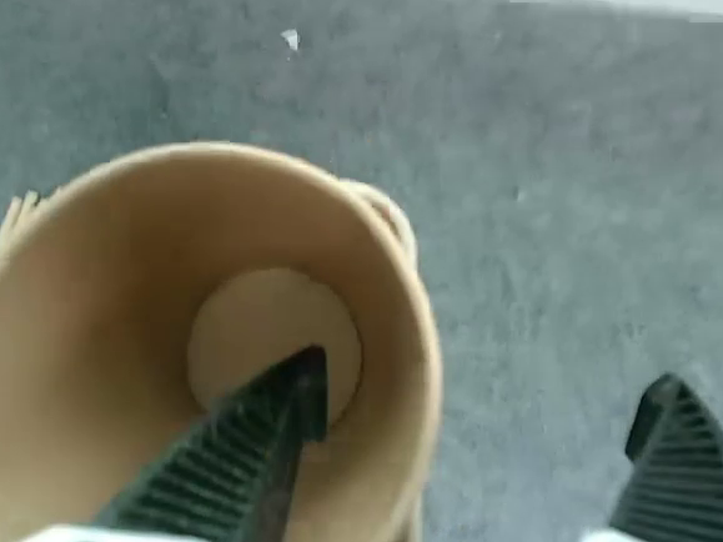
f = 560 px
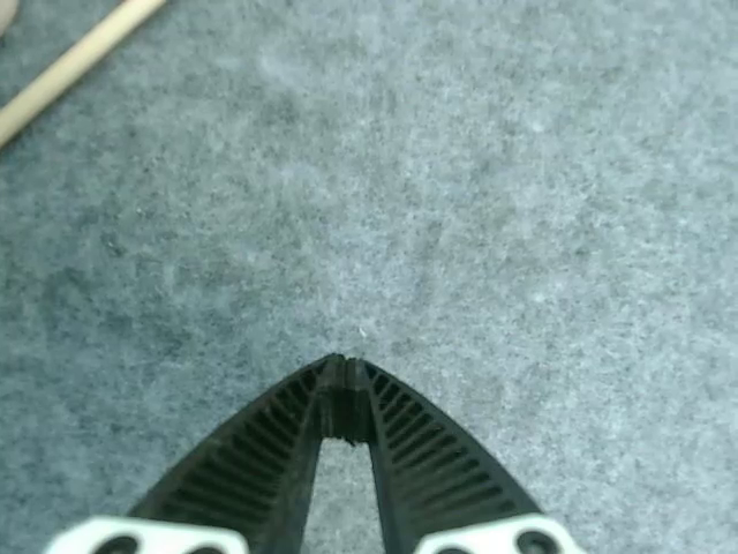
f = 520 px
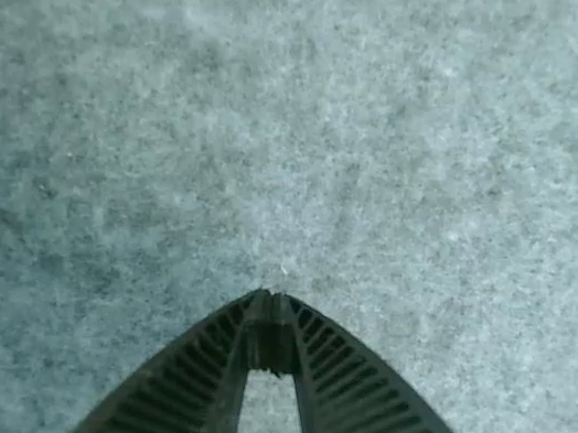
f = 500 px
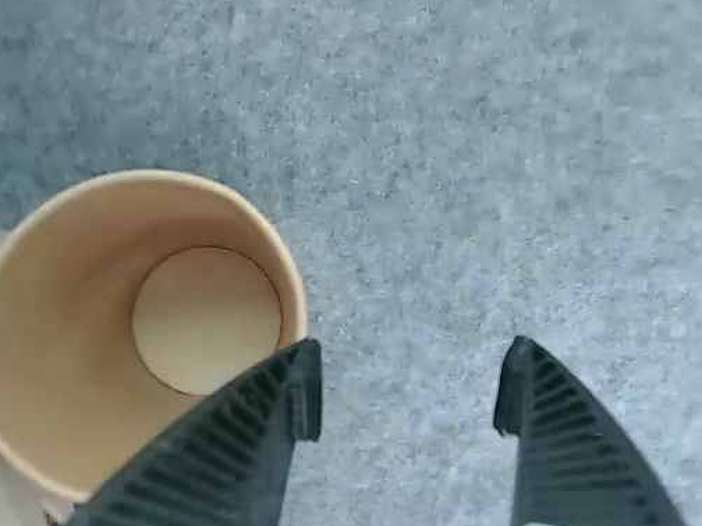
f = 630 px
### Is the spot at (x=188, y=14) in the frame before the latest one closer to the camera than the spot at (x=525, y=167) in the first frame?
Yes

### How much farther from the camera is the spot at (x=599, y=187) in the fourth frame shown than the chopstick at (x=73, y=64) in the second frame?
3.9 in

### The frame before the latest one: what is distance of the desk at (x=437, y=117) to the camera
About 5.7 in

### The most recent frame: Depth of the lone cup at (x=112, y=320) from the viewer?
About 8.1 in

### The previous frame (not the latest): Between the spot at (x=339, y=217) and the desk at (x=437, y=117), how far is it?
About 1.6 in

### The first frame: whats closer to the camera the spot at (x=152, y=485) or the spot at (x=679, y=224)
The spot at (x=152, y=485)

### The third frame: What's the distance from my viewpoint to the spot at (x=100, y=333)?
About 5.2 in

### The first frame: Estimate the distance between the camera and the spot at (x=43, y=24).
About 11.2 in

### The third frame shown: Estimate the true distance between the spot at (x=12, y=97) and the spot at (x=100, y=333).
About 2.6 in

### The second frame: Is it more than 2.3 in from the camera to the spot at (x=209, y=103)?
Yes

